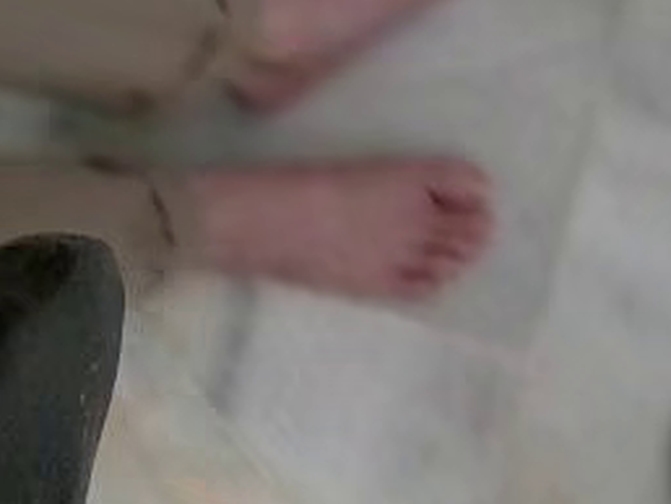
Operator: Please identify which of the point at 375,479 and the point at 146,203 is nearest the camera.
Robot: The point at 146,203 sits closer.
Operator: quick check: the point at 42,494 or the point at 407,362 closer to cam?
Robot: The point at 42,494 is closer.
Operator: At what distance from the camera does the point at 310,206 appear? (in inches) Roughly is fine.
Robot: I'd estimate 25 in.
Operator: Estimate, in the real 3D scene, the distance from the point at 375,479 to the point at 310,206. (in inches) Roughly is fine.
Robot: Just about 7 in.
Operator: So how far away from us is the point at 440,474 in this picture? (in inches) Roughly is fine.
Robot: The depth is 26 in.
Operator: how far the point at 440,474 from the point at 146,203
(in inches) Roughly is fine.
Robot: Looks like 10 in.
